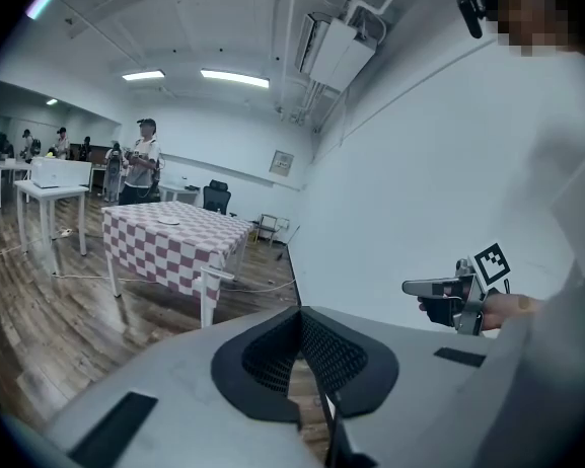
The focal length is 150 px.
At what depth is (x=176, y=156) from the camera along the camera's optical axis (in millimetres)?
3005

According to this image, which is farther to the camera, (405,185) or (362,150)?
(362,150)

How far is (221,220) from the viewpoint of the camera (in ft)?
4.65

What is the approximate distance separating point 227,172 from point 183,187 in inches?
42.42

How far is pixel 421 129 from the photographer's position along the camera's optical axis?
598 millimetres

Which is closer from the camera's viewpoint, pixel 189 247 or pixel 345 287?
pixel 189 247

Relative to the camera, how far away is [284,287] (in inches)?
79.42

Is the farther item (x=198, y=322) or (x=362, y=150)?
(x=362, y=150)

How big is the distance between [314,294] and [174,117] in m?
4.89

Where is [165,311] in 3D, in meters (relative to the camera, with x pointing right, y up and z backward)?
(-1.048, -0.641, -0.983)

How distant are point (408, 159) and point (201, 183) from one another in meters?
3.95

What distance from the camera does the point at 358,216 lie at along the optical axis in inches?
43.92

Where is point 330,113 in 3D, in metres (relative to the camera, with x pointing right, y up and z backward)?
(0.713, 2.328, -2.463)

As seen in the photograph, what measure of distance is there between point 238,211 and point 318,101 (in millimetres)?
2931

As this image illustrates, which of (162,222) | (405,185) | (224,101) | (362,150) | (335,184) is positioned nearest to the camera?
(405,185)

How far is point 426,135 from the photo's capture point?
1.851 feet

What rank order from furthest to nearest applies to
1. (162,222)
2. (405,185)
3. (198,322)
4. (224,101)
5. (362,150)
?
(224,101)
(362,150)
(198,322)
(162,222)
(405,185)

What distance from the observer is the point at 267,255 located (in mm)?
2923

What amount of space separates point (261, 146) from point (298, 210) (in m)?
1.77

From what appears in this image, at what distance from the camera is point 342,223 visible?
1.35 m

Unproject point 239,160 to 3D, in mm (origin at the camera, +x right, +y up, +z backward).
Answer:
(-1240, 1721, -3295)

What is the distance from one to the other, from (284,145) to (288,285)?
10.227 ft

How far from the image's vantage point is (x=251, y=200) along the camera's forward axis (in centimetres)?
358.7
